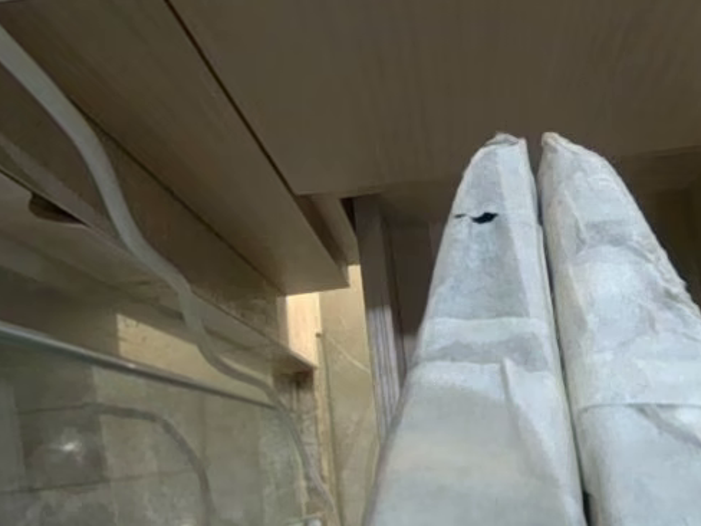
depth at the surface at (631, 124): 0.474 m
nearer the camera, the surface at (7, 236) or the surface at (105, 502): The surface at (7, 236)
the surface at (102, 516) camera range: 0.465 m
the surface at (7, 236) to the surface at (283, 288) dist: 0.425 m
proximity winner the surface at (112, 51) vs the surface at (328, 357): The surface at (112, 51)
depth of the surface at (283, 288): 0.806 m
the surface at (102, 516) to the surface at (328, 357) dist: 0.579 m
